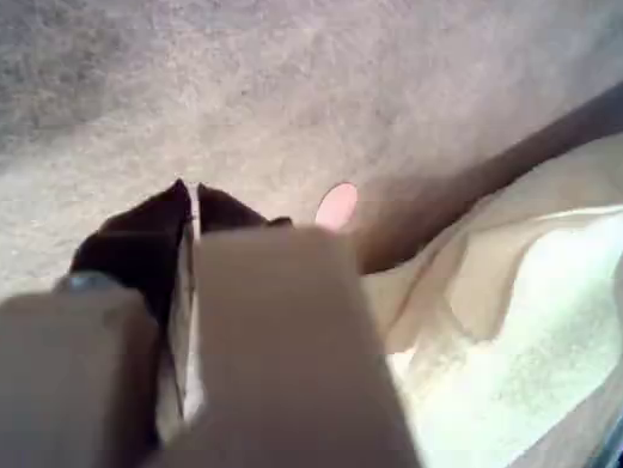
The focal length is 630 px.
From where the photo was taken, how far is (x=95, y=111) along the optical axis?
8.0 cm

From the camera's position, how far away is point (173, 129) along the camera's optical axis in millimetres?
90

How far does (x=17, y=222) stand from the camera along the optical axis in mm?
81

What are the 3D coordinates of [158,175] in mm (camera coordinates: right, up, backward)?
(-23, 9, -92)

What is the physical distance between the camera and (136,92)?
8.3cm

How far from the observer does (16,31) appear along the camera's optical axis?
69mm

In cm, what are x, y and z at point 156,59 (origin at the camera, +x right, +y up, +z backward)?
(-2.0, 2.3, -8.2)

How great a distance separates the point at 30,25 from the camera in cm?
6.9

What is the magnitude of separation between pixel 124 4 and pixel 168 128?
1.9cm

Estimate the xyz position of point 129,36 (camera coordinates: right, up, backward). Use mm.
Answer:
(-23, 25, -78)

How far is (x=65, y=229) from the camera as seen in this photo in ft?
0.284

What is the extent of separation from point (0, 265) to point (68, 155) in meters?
0.018

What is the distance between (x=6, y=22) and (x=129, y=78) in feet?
0.056

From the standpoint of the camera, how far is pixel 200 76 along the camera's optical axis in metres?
0.088

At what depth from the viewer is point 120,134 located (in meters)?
0.084
